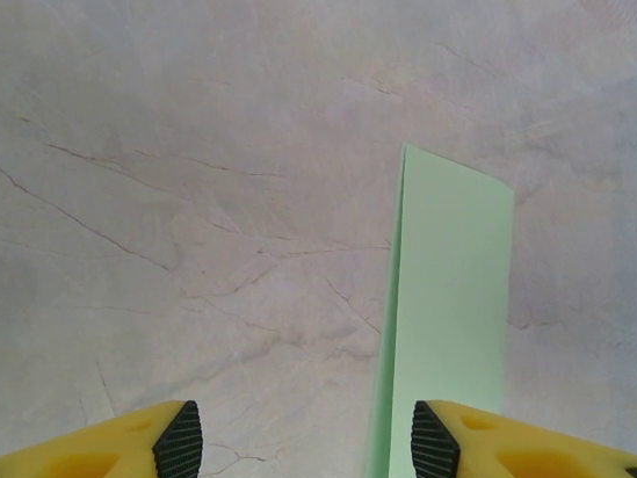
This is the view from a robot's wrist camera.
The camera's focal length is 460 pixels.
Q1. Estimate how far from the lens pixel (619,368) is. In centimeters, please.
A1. roughly 37.2cm

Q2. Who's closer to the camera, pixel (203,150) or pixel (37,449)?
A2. pixel (37,449)

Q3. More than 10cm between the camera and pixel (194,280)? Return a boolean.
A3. true

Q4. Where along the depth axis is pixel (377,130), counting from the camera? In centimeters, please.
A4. roughly 23.0cm

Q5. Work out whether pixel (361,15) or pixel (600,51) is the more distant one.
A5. pixel (600,51)

